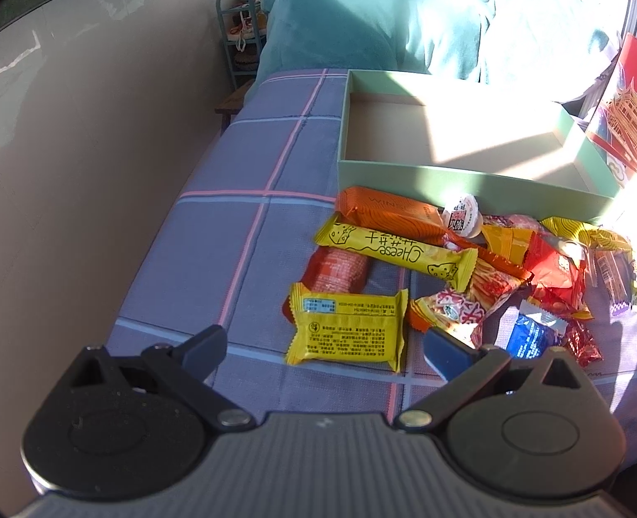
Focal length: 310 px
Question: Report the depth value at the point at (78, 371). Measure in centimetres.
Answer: around 6.6 cm

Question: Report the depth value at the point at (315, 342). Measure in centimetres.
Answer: around 21.9 cm

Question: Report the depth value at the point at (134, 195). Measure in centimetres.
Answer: around 86.1 cm

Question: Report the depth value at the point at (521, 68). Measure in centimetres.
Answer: around 42.8 cm

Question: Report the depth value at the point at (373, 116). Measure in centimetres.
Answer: around 41.1 cm

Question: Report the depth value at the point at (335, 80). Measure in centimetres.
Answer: around 49.7 cm

